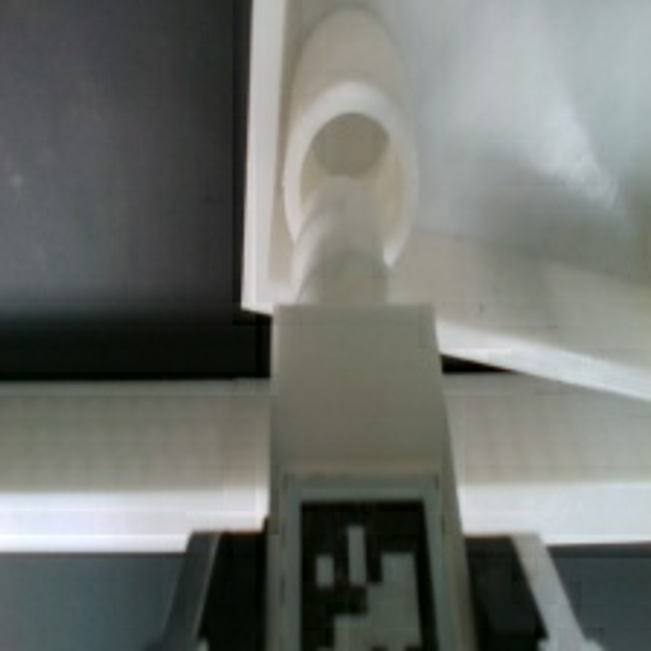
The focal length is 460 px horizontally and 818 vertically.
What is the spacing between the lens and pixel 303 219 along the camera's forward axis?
11.0 cm

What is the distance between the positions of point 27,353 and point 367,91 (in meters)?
0.145

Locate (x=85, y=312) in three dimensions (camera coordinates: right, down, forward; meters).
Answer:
(-0.088, -0.002, 0.166)

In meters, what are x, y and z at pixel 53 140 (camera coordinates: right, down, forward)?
(-0.084, -0.031, 0.140)

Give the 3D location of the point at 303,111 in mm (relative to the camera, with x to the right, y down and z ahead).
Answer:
(-6, -27, 108)

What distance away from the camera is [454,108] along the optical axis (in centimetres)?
13.2

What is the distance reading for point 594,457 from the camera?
161 millimetres

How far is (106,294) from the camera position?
16.3 centimetres

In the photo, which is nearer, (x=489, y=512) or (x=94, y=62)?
(x=94, y=62)

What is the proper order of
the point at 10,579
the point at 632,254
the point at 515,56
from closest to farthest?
the point at 515,56 → the point at 632,254 → the point at 10,579

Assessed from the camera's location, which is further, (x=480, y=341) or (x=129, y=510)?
(x=129, y=510)

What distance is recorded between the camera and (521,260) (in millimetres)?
149

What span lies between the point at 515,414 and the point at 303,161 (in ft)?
0.333

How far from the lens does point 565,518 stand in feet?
0.536

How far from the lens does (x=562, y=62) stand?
127 mm

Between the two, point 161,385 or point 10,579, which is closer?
point 161,385

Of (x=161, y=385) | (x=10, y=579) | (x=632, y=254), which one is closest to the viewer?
(x=632, y=254)

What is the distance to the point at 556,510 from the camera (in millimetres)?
162

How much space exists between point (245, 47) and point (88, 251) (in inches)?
2.77

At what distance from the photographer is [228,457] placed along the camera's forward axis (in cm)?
16.3

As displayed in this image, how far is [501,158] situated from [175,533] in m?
0.129
